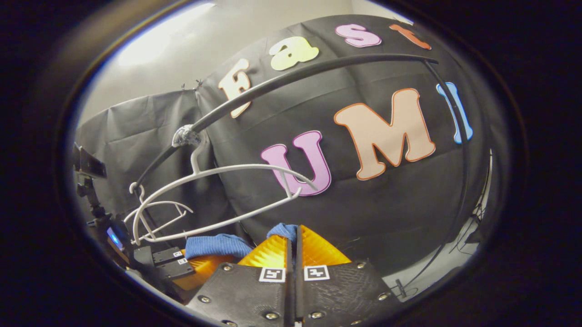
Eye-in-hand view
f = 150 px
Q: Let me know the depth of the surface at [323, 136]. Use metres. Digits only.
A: 0.525
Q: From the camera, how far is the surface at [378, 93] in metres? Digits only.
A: 0.392
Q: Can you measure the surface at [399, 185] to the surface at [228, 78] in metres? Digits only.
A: 1.043
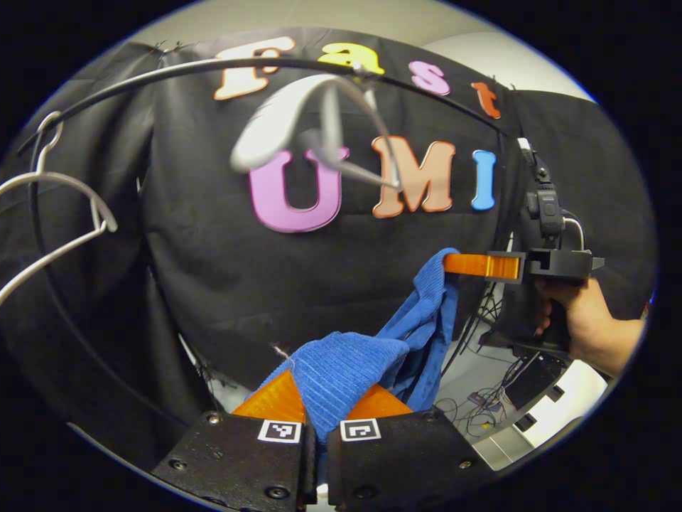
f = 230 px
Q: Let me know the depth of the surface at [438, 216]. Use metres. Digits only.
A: 0.784
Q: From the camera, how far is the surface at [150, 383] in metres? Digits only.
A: 0.392
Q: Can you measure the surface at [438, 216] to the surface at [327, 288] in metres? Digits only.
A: 0.504
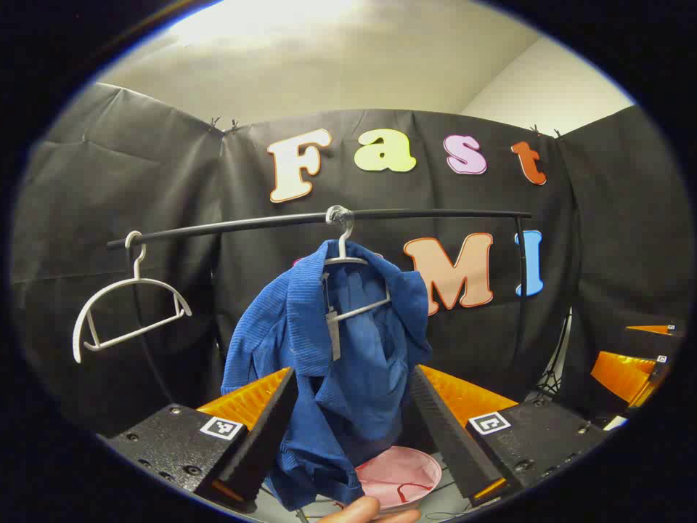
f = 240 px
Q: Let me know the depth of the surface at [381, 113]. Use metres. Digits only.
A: 0.783
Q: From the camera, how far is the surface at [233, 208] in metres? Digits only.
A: 0.776
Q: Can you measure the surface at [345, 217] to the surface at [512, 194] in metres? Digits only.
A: 0.827
